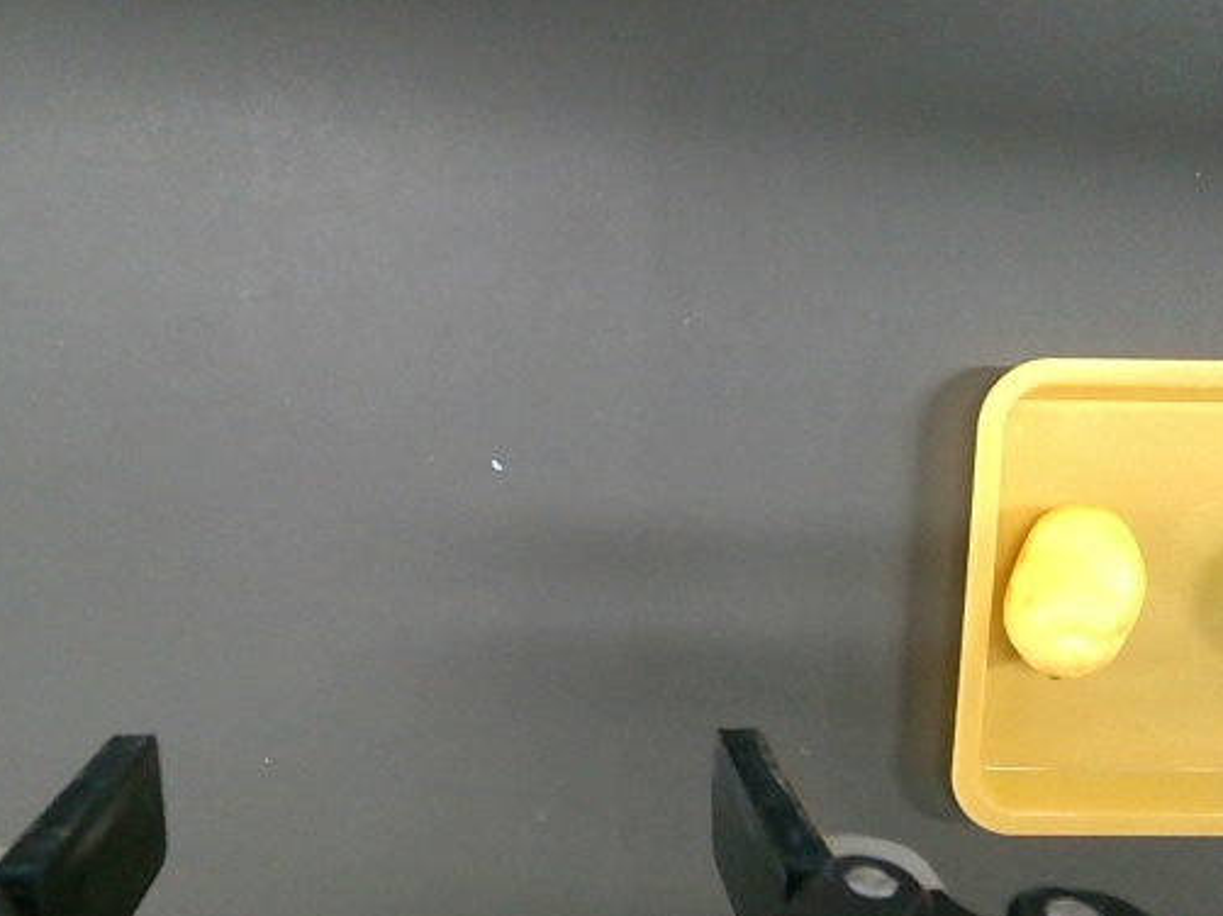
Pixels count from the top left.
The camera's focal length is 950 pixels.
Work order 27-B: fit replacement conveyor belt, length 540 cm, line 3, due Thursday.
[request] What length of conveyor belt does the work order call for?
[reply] The work order calls for a conveyor belt 540 cm long.
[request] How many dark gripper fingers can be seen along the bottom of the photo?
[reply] Two fingers
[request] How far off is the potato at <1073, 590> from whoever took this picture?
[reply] approximately 483 mm
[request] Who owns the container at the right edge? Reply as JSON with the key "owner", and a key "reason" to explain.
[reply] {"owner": null, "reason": "The photo does not show who owns it."}
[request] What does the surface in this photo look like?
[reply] It is a plain, dark grey surface with a few tiny pale specks on it.
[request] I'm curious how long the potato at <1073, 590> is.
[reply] approximately 94 mm
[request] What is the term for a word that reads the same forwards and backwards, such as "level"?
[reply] A palindrome
